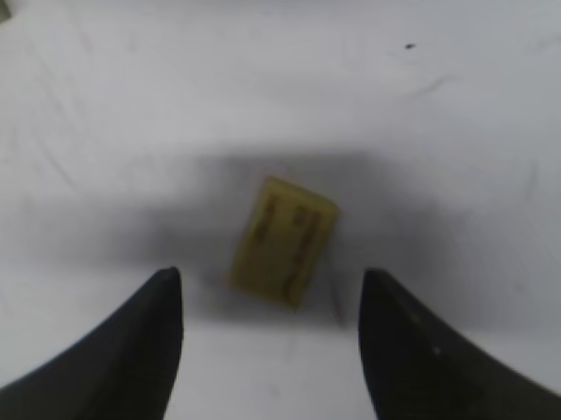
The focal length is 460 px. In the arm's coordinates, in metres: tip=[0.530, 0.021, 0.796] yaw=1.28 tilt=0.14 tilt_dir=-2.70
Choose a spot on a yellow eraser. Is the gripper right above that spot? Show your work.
Yellow eraser: at (285, 242)
Going straight down, the gripper lands at: (274, 279)
Error right in the image ≈ 0.003 m
Error up in the image ≈ 0.012 m
Image right, in the arm's axes = (cos(yaw), sin(yaw)) = (cos(1.28), sin(1.28)) = (0.287, 0.958)
Image up, in the arm's axes = (-sin(yaw), cos(yaw)) = (-0.958, 0.287)
Move = error right · image right + error up · image up = 0.003 · (0.287, 0.958) + 0.012 · (-0.958, 0.287) = (-0.011, 0.006) m
Goal = tip + move = (0.530, 0.021) + (-0.011, 0.006) = (0.519, 0.027) m
Length of the move = √((-0.011)² + 0.006²) = 0.013 m
Lined up (within 0.02 m)? 0.013 < 0.02, so yes
